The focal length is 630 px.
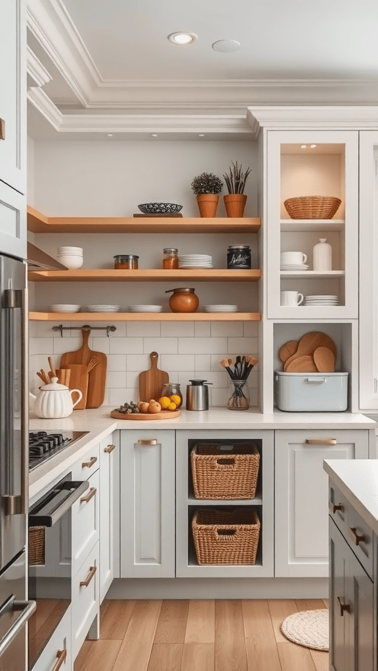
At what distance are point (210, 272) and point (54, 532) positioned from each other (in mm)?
1915

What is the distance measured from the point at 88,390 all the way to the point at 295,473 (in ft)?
4.46

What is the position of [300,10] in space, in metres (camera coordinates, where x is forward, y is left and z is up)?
(2.94, -0.52, 1.52)

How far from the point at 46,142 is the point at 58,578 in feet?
9.01

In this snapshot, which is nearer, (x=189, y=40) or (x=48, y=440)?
(x=48, y=440)

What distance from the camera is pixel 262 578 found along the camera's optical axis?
3312 mm

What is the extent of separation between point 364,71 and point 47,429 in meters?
2.66

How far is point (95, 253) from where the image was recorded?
392cm

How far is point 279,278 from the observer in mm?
3607

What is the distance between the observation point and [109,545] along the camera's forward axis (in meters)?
3.13

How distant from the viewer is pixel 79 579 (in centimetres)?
242

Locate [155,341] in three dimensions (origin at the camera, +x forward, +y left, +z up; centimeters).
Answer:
(390, 21, -3)

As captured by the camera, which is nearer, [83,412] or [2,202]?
[2,202]

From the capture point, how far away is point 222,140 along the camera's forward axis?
3889mm

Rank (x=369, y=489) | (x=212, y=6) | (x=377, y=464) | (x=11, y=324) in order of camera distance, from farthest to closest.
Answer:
1. (x=212, y=6)
2. (x=377, y=464)
3. (x=369, y=489)
4. (x=11, y=324)

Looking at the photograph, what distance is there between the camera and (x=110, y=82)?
3.71 m

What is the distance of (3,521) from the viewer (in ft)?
4.97

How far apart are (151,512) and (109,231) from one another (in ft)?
5.53

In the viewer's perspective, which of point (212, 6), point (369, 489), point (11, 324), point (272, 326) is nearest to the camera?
point (11, 324)

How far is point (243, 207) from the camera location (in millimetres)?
3730

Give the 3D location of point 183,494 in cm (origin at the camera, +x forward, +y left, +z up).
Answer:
(323, 3, -82)

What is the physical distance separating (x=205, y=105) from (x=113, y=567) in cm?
272

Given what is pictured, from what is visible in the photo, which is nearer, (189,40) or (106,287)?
(189,40)
